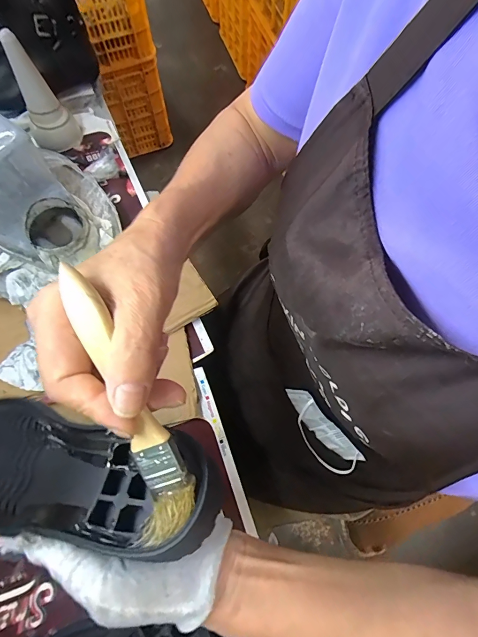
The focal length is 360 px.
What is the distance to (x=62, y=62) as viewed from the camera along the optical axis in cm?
53.1

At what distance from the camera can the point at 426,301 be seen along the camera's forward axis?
0.613 ft

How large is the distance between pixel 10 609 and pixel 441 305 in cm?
46.2

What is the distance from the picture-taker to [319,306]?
205 mm

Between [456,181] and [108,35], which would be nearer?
[456,181]

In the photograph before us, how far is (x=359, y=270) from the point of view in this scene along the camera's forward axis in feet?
0.641

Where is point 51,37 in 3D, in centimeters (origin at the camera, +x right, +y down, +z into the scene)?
(-27.2, -40.9, 50.5)

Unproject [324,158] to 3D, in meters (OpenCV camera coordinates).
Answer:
(0.054, -0.102, 0.226)

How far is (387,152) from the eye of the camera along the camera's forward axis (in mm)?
195

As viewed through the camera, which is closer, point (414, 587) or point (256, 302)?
point (414, 587)

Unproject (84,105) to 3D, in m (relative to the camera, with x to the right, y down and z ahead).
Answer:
(-0.259, -0.359, 0.587)

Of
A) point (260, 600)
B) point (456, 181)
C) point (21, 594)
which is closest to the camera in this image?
point (456, 181)

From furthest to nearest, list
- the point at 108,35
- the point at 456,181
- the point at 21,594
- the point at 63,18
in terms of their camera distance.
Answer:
the point at 108,35 → the point at 63,18 → the point at 21,594 → the point at 456,181

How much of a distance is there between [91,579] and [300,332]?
18.9 cm

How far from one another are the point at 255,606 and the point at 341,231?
226 mm

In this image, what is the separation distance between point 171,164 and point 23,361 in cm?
140.6

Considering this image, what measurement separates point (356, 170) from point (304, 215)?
0.039m

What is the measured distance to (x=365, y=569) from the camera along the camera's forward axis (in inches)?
9.29

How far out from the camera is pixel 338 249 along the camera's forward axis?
21.4 centimetres

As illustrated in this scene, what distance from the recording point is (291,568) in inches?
8.95

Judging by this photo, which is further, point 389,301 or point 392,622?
point 392,622

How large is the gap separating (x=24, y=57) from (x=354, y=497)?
0.691 metres

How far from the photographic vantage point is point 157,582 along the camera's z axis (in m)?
0.187
